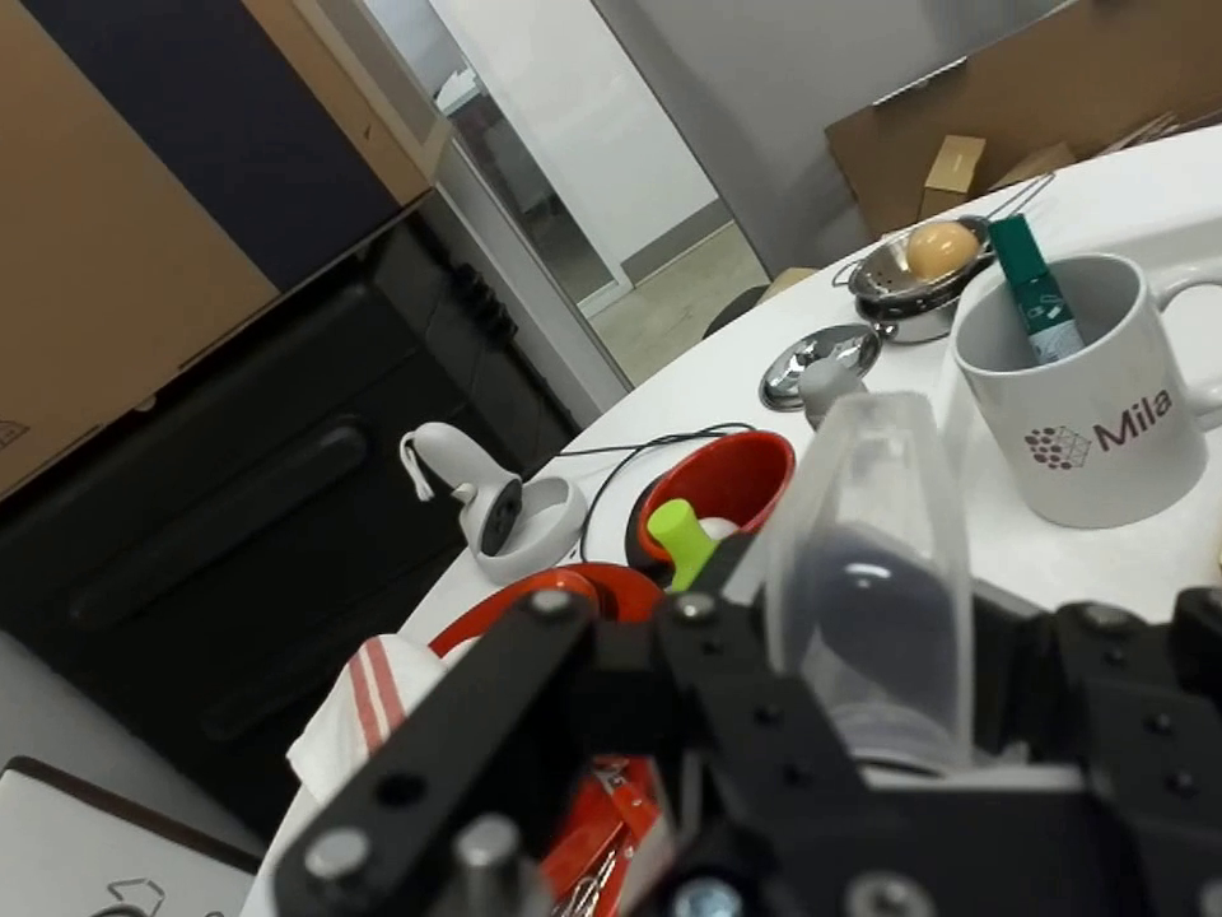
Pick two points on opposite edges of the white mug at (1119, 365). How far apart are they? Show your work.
Physical size ≈ 12.1 cm
Edge pixels: (1089, 253), (1159, 511)
Size in pixels = sqrt((1159 - 1089)^2 + (511 - 253)^2) = 267 px
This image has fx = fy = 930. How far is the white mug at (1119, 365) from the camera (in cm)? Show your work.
Distance = focal length * physical size / size in pixels = 930 * 12.1 / 267 = 42.1 cm
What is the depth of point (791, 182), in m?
1.13
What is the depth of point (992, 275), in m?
0.61
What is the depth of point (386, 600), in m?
1.14
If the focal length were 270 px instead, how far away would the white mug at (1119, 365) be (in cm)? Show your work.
Distance = focal length * physical size / size in pixels = 270 * 12.1 / 267 = 12.2 cm
